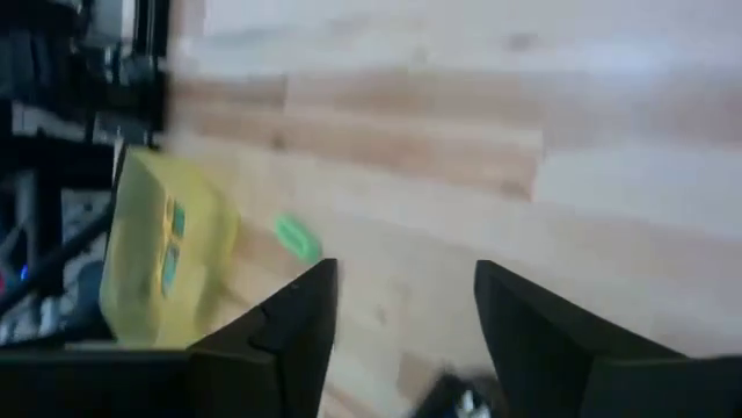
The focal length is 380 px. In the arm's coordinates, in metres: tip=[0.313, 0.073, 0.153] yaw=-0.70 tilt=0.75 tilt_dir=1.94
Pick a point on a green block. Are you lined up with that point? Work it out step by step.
Green block: pixel (297, 239)
Spot straight below the gripper: (554, 235)
Gap right in the picture ≈ -0.230 m
Gap up in the picture ≈ -0.016 m
Picture right, in the arm's axes = (cos(yaw), sin(yaw)) = (cos(-0.70), sin(-0.70)) = (0.765, -0.644)
Picture up, in the arm's axes = (-sin(yaw), cos(yaw)) = (0.644, 0.765)
Move = gap right · picture right + gap up · picture up = -0.230 · (0.765, -0.644) + (-0.016) · (0.644, 0.765) = (-0.186, 0.136) m
Target = tip + move = (0.313, 0.073) + (-0.186, 0.136) = (0.127, 0.209) m
Length of the move = √((-0.186)² + 0.136²) = 0.230 m
Lined up (within 0.02 m)? 0.230 ≥ 0.02, so no
